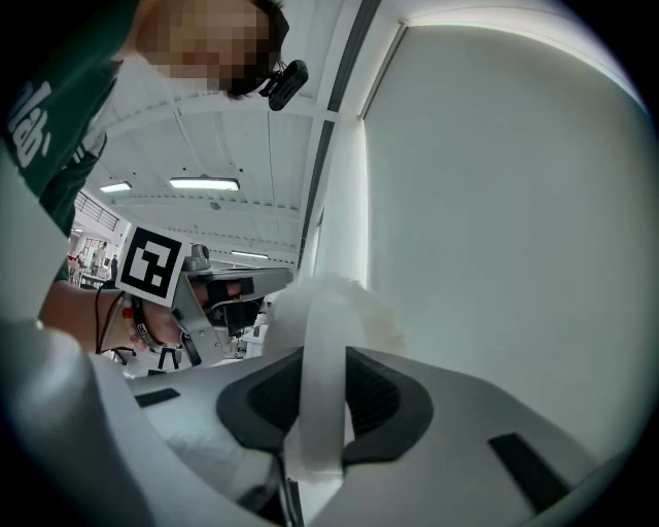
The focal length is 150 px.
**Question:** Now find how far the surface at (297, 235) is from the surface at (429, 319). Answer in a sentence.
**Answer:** That's roughly 351 centimeters.

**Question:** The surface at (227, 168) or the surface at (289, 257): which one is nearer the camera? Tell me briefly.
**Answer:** The surface at (227, 168), by the look of it.

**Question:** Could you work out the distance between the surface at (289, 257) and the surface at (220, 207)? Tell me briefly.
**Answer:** Around 284 centimeters.

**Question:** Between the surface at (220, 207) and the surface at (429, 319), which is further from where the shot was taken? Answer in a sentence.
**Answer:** The surface at (220, 207) is further away.

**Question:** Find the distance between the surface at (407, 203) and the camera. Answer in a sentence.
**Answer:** Its depth is about 38 centimeters.

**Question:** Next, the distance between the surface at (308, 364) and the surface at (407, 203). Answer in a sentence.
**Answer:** That's roughly 44 centimeters.

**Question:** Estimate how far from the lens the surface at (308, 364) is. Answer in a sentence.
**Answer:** The depth is 9 centimeters.

